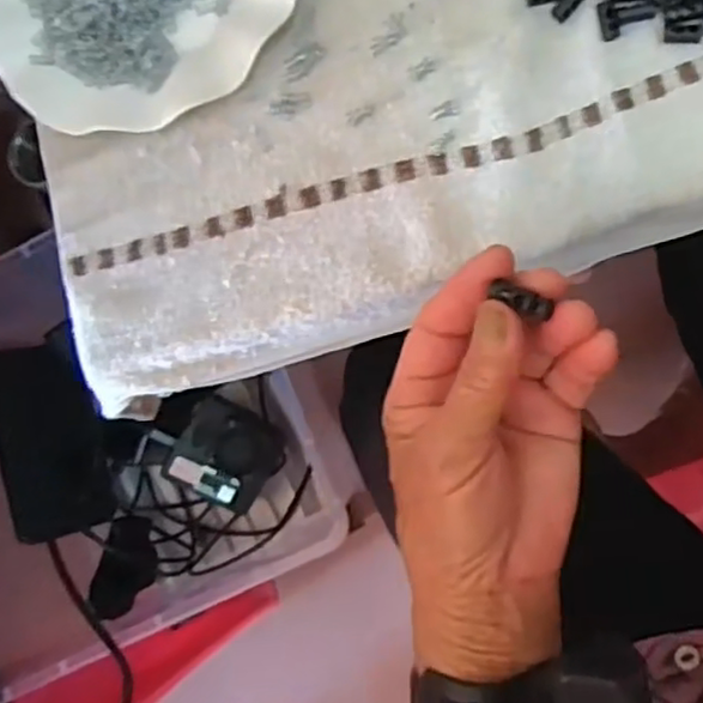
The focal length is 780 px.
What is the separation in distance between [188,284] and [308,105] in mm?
111

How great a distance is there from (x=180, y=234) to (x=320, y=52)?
12.0cm

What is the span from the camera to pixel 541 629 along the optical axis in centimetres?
30.3

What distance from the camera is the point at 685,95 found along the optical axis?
348 millimetres

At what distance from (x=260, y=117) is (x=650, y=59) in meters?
0.201

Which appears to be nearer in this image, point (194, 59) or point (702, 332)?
point (194, 59)

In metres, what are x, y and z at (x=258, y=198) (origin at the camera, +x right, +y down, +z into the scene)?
(-0.048, -0.080, 0.408)

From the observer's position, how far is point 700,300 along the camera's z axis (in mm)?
460

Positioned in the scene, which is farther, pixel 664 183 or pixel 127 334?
pixel 127 334

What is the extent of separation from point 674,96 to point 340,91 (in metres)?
0.168

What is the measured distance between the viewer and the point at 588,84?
0.362 metres

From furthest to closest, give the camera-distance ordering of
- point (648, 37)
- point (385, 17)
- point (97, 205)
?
point (97, 205) → point (385, 17) → point (648, 37)

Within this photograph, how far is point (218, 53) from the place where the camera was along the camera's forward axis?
0.400 meters

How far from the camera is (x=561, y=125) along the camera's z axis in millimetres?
368

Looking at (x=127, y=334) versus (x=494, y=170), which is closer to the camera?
(x=494, y=170)

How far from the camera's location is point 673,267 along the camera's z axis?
0.471 metres

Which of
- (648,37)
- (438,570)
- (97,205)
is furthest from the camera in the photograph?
(97,205)

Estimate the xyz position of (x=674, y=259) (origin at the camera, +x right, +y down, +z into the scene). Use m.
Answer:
(0.203, -0.058, 0.467)

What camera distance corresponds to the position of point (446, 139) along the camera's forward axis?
38.2 cm

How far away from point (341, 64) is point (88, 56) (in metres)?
0.135

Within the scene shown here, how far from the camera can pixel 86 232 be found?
0.434 metres

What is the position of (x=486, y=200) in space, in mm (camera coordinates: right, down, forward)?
(66, -74, 372)

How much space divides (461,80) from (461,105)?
14mm
